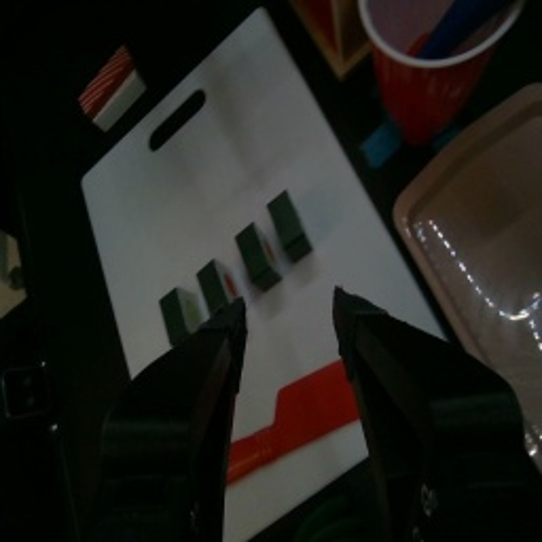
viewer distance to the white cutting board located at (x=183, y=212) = 14.5 inches
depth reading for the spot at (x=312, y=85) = 13.8 inches
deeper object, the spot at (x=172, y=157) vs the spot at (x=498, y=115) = the spot at (x=172, y=157)
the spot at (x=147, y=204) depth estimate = 15.3 inches
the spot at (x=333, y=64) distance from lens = 13.3 inches
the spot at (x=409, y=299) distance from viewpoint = 11.0 inches
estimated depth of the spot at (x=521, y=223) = 10.4 inches
